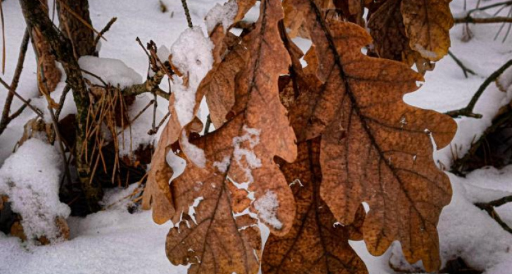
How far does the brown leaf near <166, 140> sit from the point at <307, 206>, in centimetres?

Around 7.0 centimeters.

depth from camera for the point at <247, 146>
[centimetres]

Around 20.2 centimeters.

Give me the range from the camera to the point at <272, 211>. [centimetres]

Depth: 20.0 centimeters.

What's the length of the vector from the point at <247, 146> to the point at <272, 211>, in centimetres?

Around 2.8 centimeters, point to point.

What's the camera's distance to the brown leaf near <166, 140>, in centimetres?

Depth: 20.5 centimeters.

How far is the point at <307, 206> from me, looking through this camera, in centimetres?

Somewhere near 22.6 centimeters.

